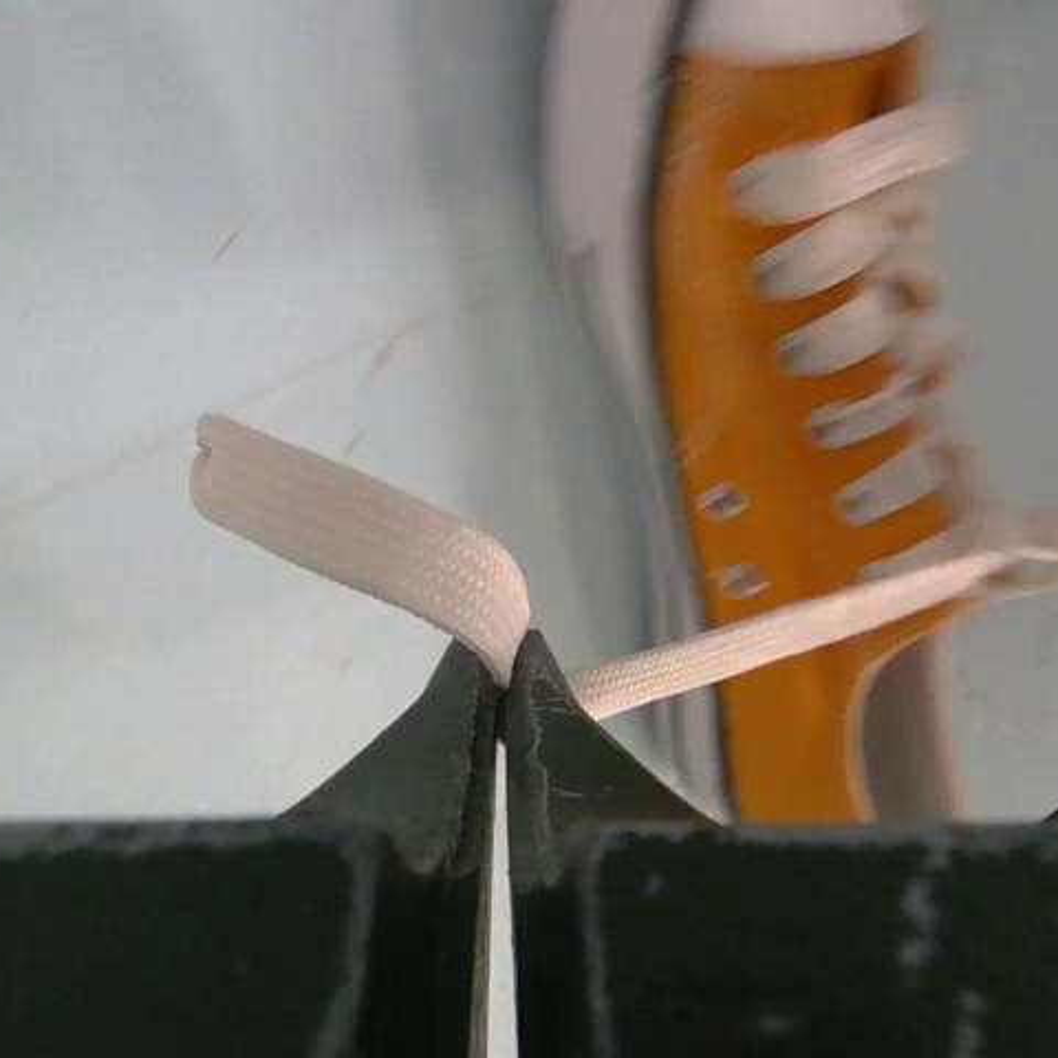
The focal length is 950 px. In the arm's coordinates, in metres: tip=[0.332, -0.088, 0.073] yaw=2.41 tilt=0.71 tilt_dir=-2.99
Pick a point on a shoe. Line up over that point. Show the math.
Shoe: at (748, 137)
Going straight down, the gripper lands at: (355, 519)
Gap right in the picture ≈ 0.061 m
Gap up in the picture ≈ 0.076 m
Picture right, in the arm's axes = (cos(yaw), sin(yaw)) = (cos(2.41), sin(2.41)) = (-0.744, 0.668)
Picture up, in the arm's axes = (-sin(yaw), cos(yaw)) = (-0.668, -0.744)
Move = gap right · picture right + gap up · picture up = 0.061 · (-0.744, 0.668) + 0.076 · (-0.668, -0.744) = (-0.096, -0.016) m
Target = tip + move = (0.332, -0.088) + (-0.096, -0.016) = (0.236, -0.104) m
Length of the move = √((-0.096)² + (-0.016)²) = 0.097 m
Lined up before the move (within 0.02 m)? 0.097 ≥ 0.02, so no
